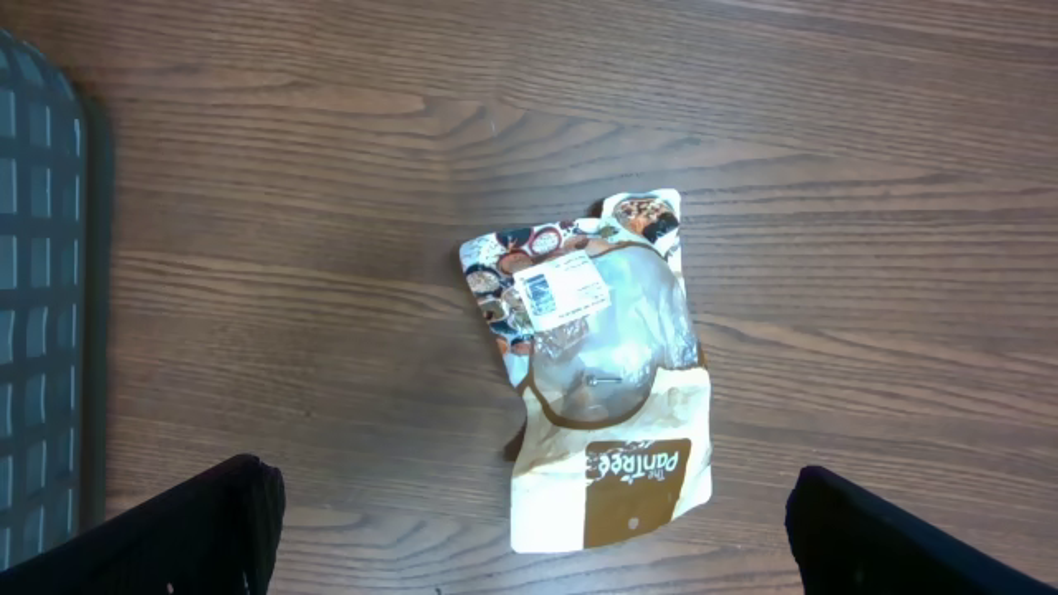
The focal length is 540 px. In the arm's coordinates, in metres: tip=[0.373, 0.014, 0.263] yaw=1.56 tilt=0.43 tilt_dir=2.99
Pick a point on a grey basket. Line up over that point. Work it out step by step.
Grey basket: pixel (37, 331)
Spot straight below the gripper: (505, 340)
Offset right in the picture ~ -0.243 m
Offset up in the picture ~ 0.008 m
Picture right, in the arm's axes = (cos(yaw), sin(yaw)) = (cos(1.56), sin(1.56)) = (0.011, 1.000)
Picture up, in the arm's axes = (-sin(yaw), cos(yaw)) = (-1.000, 0.011)
Move = offset right * picture right + offset up * picture up = -0.243 * (0.011, 1.000) + 0.008 * (-1.000, 0.011) = (-0.011, -0.243) m
New position = tip + move = (0.373, 0.014) + (-0.011, -0.243) = (0.362, -0.229) m
Distance to move = sqrt((-0.011)**2 + (-0.243)**2) = 0.243 m
Lined up already (within 0.02 m)? 0.243 >= 0.02, so no
